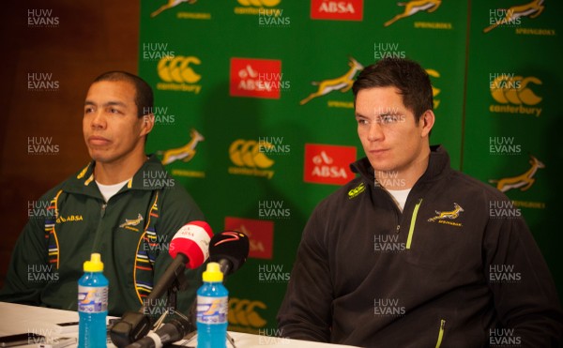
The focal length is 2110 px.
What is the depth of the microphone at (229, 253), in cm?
438.3
